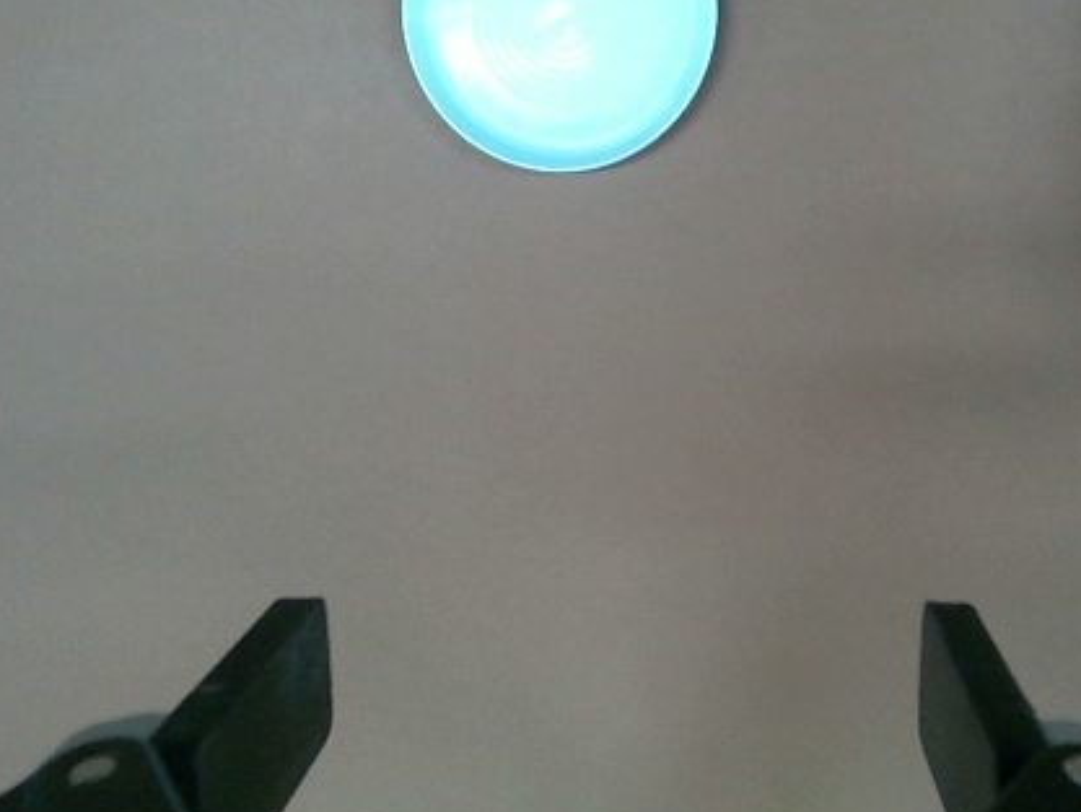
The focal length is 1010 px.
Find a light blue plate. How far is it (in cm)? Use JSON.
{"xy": [561, 1], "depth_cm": 59.6}
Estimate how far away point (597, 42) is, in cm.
59.9
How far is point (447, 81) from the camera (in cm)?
60.0
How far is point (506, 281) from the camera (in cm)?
63.1
